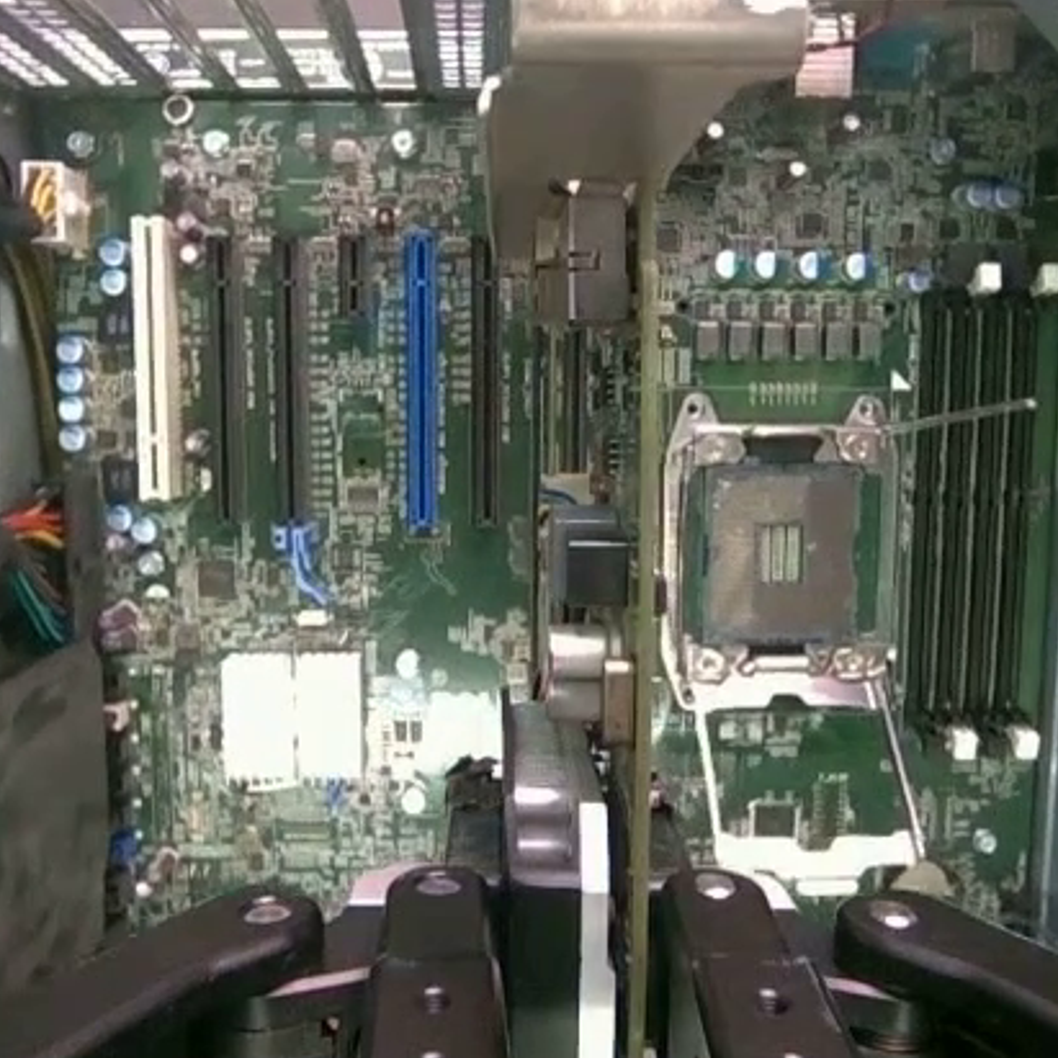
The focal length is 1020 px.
If the image were rotated a full 360 degrees, which side would the motherboard at column 333, row 418 be on, left or right?
left
Suppose a robot drags the motherboard at column 333, row 418 a little to the right. Relative to the image, is that toward the centre or away from the centre?
toward the centre
